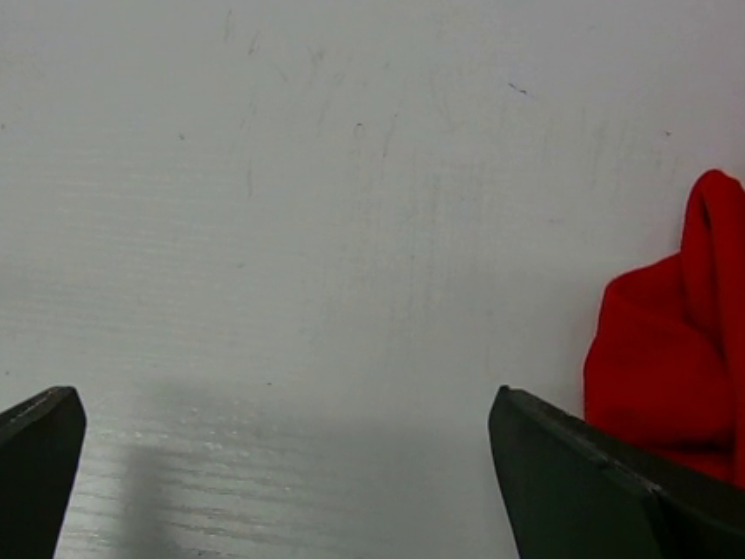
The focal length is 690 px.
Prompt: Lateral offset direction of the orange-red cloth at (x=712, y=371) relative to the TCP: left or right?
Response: It's right for the orange-red cloth at (x=712, y=371).

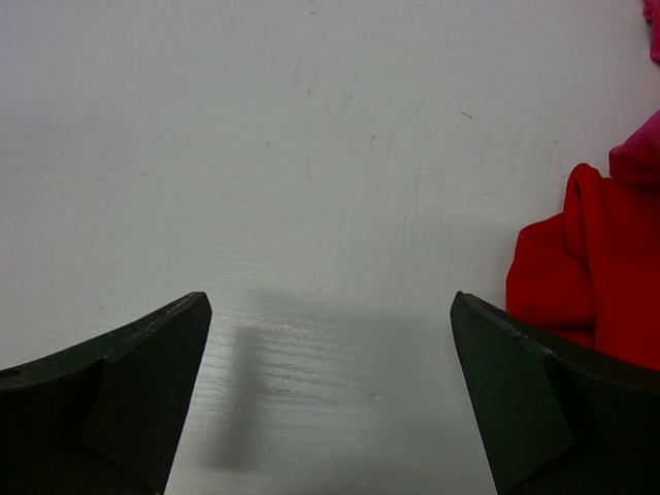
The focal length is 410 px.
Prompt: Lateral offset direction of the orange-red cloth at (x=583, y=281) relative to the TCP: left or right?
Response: It's right for the orange-red cloth at (x=583, y=281).

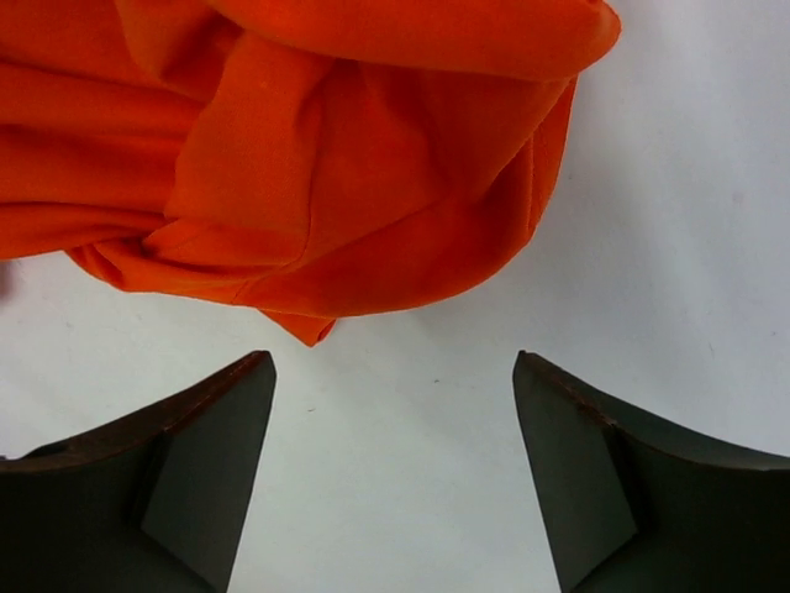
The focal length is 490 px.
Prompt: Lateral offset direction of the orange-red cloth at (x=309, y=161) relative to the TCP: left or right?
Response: It's left for the orange-red cloth at (x=309, y=161).

